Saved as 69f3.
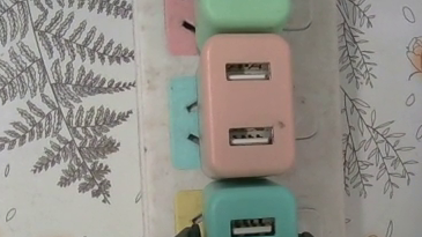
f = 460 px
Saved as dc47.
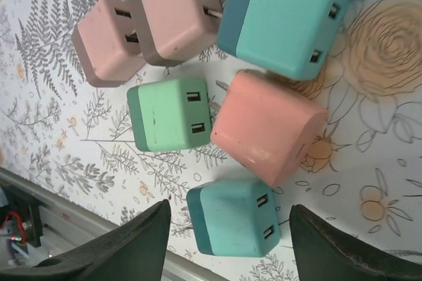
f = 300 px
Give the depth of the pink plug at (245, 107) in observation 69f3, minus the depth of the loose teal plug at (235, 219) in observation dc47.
-32 mm
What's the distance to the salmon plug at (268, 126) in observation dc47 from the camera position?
132 mm
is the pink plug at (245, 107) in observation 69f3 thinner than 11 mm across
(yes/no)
no
